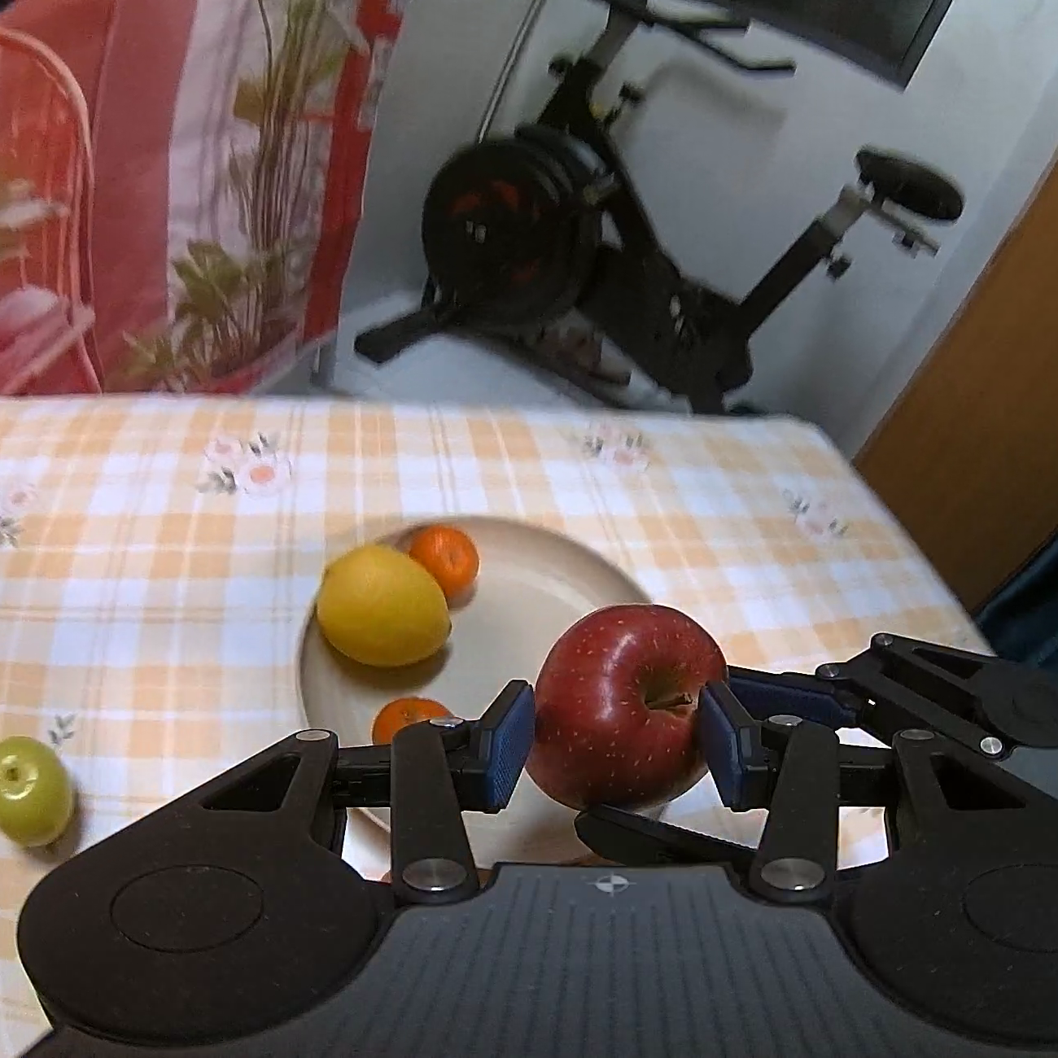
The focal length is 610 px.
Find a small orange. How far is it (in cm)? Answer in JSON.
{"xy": [443, 548], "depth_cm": 30.6}
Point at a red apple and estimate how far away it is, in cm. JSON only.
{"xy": [619, 681], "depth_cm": 15.1}
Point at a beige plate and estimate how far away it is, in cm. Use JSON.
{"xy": [538, 582], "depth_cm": 34.6}
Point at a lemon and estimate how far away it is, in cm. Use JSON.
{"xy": [380, 608], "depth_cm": 25.3}
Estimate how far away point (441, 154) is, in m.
1.226
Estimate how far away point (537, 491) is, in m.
0.413
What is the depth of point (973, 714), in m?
0.161
